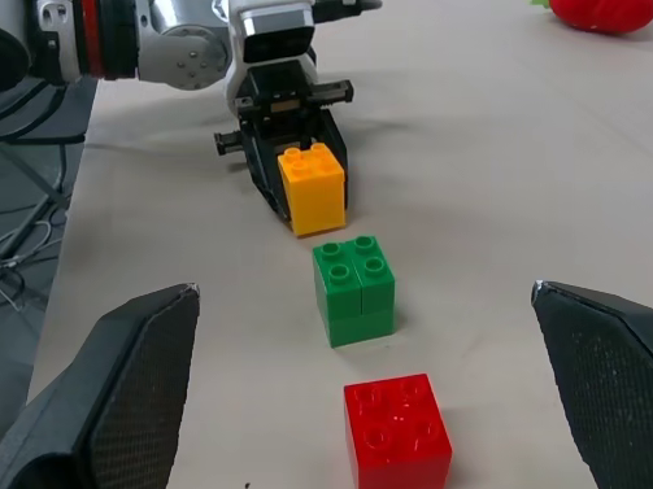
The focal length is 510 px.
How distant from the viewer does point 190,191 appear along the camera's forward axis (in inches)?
13.40

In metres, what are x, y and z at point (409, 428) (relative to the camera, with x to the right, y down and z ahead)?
(0.027, 0.059, 0.166)

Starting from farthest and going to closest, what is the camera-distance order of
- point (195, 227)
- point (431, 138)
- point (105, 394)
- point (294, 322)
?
point (431, 138) → point (195, 227) → point (294, 322) → point (105, 394)

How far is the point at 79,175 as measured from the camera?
0.367 meters

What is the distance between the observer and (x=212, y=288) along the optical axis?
26.9 cm

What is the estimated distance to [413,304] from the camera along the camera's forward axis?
0.831 feet

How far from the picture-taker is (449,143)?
362mm

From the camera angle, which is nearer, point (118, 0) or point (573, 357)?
point (573, 357)

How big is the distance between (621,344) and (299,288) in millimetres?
199

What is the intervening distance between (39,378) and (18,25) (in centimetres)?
20.4

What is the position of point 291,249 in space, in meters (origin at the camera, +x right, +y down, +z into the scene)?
(-0.020, 0.003, 0.289)

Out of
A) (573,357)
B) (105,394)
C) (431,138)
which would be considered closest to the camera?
(105,394)

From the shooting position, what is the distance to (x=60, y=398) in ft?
0.202

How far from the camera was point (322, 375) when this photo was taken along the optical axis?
0.226m

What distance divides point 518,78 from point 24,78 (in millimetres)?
370

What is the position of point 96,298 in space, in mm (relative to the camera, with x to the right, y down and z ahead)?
(-122, 29, 270)

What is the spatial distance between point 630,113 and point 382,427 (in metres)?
0.336

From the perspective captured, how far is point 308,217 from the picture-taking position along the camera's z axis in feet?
0.933

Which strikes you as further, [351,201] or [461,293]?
[351,201]

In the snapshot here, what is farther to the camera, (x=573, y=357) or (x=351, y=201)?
(x=351, y=201)

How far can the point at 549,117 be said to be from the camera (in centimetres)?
38.3

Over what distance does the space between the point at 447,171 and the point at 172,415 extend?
284mm

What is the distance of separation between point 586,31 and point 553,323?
50.9 centimetres
